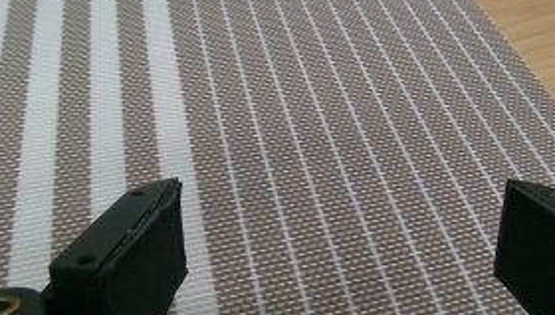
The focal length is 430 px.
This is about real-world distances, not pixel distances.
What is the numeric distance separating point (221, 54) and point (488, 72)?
0.12 meters

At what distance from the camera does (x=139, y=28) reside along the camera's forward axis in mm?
195

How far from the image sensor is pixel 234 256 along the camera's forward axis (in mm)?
132

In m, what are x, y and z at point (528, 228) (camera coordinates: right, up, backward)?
(0.049, -0.014, -0.081)

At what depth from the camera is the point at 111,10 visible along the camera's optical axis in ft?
0.66

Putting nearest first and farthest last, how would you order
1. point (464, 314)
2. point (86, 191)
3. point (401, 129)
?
point (464, 314) < point (86, 191) < point (401, 129)

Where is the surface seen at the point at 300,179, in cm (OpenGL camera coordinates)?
(0.8, -0.8, -14.9)

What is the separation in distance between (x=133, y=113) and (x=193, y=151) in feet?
0.10

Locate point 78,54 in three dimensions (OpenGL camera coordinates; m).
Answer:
(-0.081, 0.042, -0.183)

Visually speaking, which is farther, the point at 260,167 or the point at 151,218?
the point at 260,167

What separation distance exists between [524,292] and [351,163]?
0.08 m

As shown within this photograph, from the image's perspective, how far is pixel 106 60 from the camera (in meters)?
0.18

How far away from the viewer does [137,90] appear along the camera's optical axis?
0.566ft

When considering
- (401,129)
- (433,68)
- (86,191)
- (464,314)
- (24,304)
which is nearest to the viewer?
(24,304)

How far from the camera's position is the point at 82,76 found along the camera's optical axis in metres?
0.18

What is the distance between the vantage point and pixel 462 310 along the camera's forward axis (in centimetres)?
12.3

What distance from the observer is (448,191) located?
149 millimetres

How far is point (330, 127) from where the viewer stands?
0.16 meters

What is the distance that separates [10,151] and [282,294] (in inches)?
4.16

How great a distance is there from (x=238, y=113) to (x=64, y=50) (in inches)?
3.13

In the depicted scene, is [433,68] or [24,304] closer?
[24,304]

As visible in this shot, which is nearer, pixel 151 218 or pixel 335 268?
pixel 151 218

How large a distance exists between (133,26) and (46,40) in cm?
3.5
